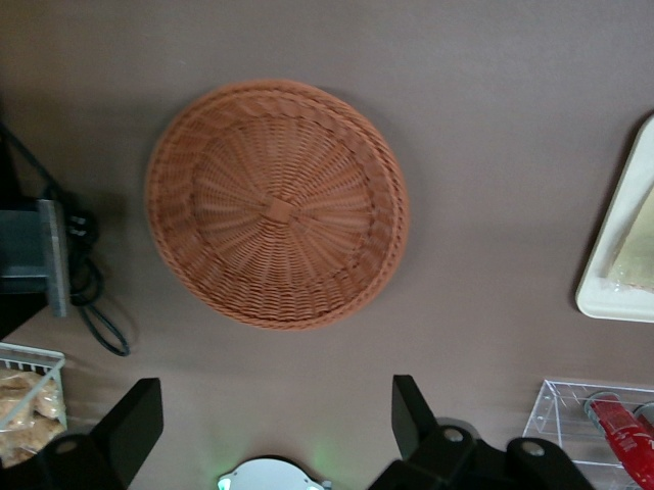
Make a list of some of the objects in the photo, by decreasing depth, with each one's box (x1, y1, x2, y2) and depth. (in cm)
1. packaged bread: [0, 414, 64, 468], 61.4 cm
2. clear plastic bin: [523, 380, 654, 490], 60.7 cm
3. white plastic basket: [0, 342, 67, 431], 59.9 cm
4. packaged bread: [0, 370, 64, 419], 59.3 cm
5. red can: [585, 392, 654, 490], 52.9 cm
6. white tray: [576, 116, 654, 323], 51.8 cm
7. round wicker basket: [146, 80, 409, 330], 47.6 cm

